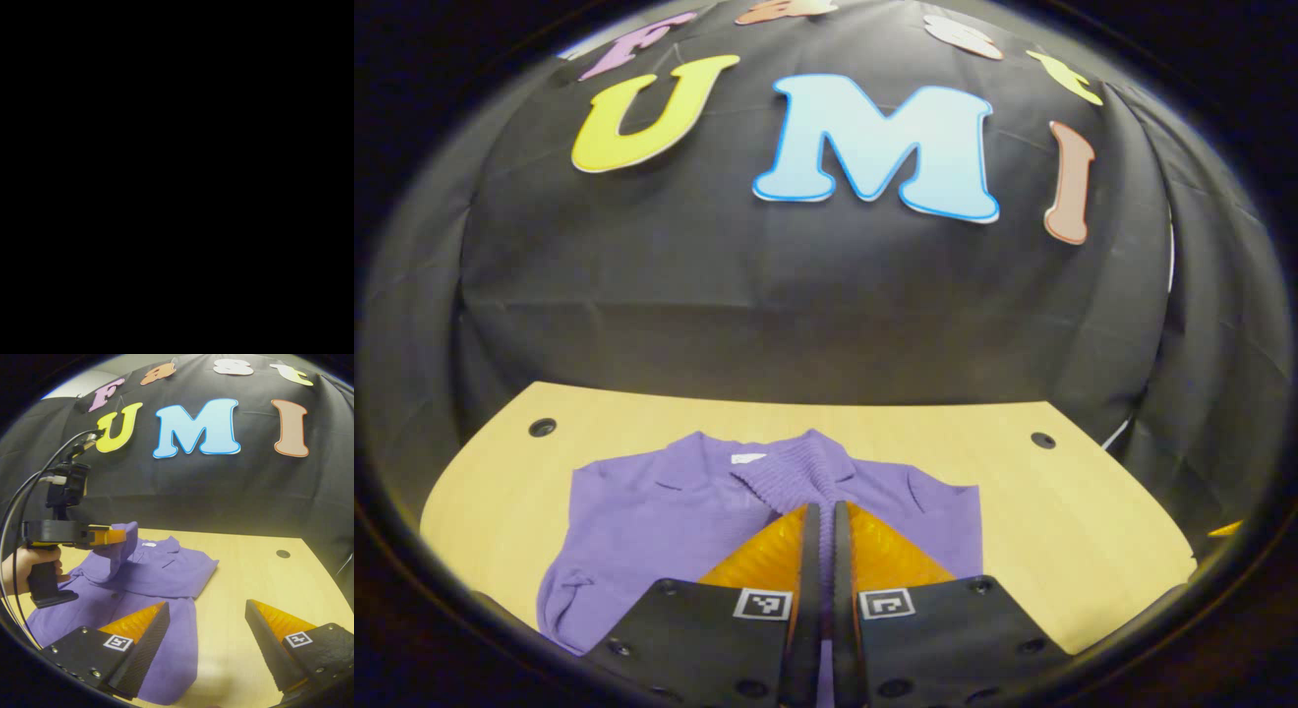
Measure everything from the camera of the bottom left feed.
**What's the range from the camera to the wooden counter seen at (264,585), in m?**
The wooden counter seen at (264,585) has a depth from the camera of 0.328 metres.

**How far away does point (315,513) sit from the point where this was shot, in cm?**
From the viewpoint of this photo, point (315,513) is 45.1 centimetres away.

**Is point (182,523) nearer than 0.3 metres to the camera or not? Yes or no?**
no

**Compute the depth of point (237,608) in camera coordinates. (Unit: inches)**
Point (237,608) is at a depth of 10.9 inches.

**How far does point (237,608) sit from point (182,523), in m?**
The real-world distance between point (182,523) and point (237,608) is approximately 0.460 metres.

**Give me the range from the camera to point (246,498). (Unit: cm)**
The distance from the camera to point (246,498) is 53.9 centimetres.

